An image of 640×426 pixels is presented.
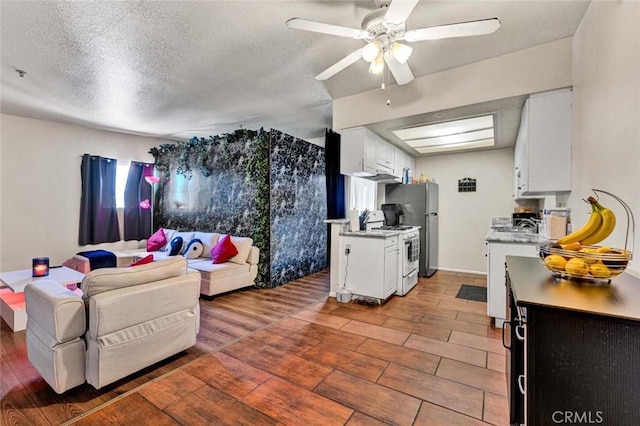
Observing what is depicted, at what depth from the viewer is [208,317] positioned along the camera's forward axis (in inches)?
124

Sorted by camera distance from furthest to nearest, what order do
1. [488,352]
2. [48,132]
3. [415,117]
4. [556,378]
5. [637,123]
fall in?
[48,132], [415,117], [488,352], [637,123], [556,378]

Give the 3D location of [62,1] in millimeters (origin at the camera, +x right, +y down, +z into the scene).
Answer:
(-1858, -1526, 2010)

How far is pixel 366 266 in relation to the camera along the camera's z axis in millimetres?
3533

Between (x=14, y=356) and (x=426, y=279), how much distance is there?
16.4 feet

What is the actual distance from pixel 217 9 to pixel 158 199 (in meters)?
5.15

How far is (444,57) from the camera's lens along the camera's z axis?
2.72m

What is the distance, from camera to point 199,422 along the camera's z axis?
159cm

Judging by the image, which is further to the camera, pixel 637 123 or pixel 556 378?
pixel 637 123

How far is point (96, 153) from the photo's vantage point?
17.8 feet

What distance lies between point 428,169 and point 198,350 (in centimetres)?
511

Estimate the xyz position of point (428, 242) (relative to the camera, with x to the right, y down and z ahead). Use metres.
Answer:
(1.92, 0.52, 4.94)

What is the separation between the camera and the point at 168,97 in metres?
3.86

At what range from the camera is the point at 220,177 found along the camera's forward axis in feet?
16.2

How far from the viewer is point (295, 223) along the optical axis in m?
4.82

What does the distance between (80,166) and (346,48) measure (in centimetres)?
547

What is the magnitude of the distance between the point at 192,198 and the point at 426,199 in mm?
4387

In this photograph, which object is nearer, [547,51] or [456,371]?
[456,371]

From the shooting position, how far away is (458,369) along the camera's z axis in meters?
2.11

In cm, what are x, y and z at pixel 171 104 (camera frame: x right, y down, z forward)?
(-220, -161, 413)

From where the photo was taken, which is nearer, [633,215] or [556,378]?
[556,378]

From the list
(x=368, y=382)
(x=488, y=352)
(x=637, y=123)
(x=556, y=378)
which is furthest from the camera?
(x=488, y=352)

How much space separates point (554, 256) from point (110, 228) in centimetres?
681
